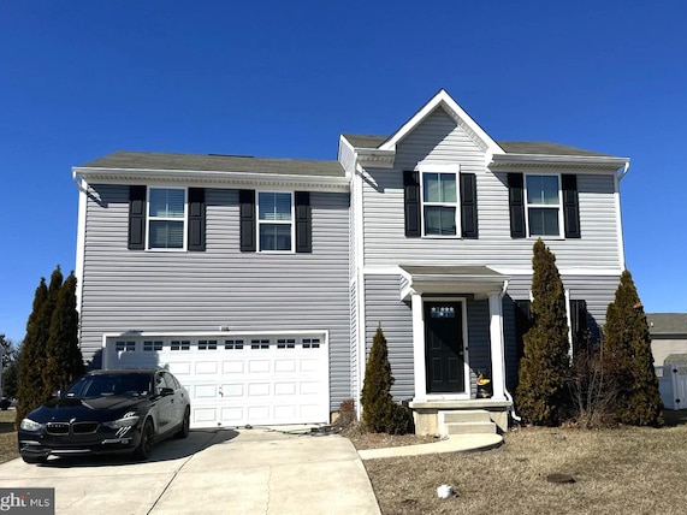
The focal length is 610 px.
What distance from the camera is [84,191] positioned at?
1378cm

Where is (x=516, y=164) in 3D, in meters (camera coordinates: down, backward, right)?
(-2.12, -13.87, 3.95)

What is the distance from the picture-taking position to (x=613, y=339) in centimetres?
1202

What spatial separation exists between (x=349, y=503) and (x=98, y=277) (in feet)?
30.0

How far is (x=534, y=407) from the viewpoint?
1157cm

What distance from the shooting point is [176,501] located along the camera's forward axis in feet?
22.6

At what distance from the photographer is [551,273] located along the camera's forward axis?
11.9 metres

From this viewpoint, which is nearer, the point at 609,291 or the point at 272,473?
the point at 272,473

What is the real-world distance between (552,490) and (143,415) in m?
5.72

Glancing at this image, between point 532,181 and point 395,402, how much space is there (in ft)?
20.2

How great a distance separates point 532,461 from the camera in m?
8.22

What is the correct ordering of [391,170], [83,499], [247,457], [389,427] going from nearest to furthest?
[83,499], [247,457], [389,427], [391,170]

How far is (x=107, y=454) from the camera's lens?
9271 millimetres

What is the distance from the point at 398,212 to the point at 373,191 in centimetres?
71

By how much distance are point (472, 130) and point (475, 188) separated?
133 centimetres

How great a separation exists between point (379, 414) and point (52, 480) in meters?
5.48

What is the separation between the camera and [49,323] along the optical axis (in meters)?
12.6

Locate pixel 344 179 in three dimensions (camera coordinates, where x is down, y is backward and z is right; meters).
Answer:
(-1.83, -14.42, 0.03)

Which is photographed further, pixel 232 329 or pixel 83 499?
pixel 232 329

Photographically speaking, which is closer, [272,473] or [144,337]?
[272,473]

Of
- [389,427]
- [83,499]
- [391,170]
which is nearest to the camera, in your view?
[83,499]

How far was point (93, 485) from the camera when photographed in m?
7.59

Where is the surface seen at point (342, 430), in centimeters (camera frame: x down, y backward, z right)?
(351, -1245, -2)
